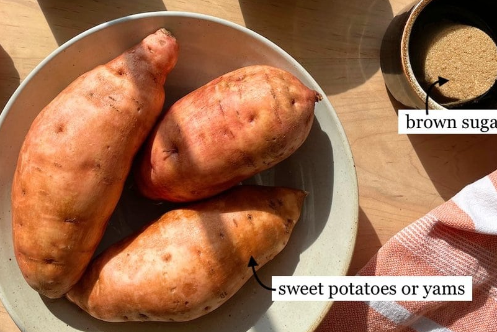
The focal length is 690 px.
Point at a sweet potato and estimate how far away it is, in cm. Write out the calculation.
Pixel: (84, 161)
Edge pixels: (26, 280), (162, 28)
Span in the image = √((162 - 26)² + (280 - 28)²) = 286 px
True span ≈ 17.2 cm
Distance = focal length · true span / span in the image = 690 · 17.2 / 286 = 41.5 cm
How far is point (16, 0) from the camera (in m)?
0.497
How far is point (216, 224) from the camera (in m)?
0.421
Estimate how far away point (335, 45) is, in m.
0.495
